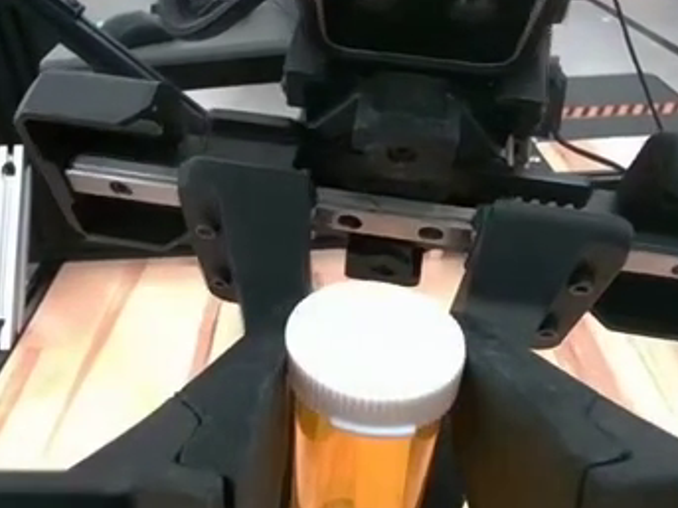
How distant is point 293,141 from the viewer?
150 millimetres

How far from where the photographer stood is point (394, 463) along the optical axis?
90 millimetres

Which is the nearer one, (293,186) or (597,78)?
(293,186)

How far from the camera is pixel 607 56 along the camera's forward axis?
10.971 ft

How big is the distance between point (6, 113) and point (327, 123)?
392mm

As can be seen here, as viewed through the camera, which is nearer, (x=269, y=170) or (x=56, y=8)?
(x=269, y=170)

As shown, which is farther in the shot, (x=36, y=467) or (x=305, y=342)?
(x=36, y=467)

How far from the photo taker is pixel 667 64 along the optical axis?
321.6 centimetres

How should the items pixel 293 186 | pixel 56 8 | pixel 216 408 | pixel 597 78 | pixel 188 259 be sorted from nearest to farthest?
pixel 216 408, pixel 293 186, pixel 56 8, pixel 188 259, pixel 597 78

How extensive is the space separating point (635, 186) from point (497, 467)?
99mm

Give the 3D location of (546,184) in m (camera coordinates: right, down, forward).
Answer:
(0.048, -0.016, 0.151)

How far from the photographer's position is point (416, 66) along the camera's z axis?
143 millimetres

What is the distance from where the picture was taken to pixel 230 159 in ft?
0.471

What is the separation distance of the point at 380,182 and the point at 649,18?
4314 mm

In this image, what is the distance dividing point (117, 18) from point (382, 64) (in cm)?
79.0

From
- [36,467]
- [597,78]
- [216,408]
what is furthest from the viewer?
[597,78]

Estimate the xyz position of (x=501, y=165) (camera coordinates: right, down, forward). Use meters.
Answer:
(0.038, -0.021, 0.151)

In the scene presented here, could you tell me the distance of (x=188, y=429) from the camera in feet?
0.217

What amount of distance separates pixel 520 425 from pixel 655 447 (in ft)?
0.045

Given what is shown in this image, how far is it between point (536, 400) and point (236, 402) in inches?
1.36

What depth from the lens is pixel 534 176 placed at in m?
0.152

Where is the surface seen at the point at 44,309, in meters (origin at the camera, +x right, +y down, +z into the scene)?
(-0.226, 0.042, 0.476)

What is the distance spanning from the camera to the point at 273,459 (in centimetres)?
9.1
